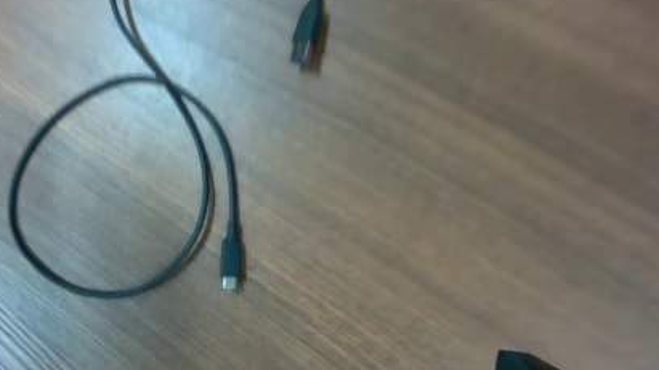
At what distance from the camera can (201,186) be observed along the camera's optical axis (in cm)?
32.6

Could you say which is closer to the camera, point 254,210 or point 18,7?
point 254,210

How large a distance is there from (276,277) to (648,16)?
0.255 meters

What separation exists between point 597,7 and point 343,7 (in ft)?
0.466

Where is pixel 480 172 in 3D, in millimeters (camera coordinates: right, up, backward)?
(84, 7, -313)

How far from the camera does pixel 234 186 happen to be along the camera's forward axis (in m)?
0.323

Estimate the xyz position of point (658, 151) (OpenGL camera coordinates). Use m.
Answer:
(0.175, 0.018, -0.307)

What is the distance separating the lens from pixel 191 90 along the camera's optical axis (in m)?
0.332

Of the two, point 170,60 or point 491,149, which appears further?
point 170,60

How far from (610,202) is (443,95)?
106 millimetres

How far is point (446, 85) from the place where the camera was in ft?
1.048

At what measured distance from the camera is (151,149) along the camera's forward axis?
33.1 cm

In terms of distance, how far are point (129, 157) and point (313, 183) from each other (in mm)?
125

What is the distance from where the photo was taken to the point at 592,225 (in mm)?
305

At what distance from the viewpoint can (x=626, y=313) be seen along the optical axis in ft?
0.985

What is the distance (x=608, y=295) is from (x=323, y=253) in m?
0.154

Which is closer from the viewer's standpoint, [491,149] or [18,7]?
[491,149]

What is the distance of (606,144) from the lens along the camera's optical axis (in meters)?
0.309

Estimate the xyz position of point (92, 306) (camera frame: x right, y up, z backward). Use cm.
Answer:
(-15.7, -8.1, -32.4)

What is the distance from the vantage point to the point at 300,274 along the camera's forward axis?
315 millimetres

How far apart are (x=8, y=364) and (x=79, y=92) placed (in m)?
0.194
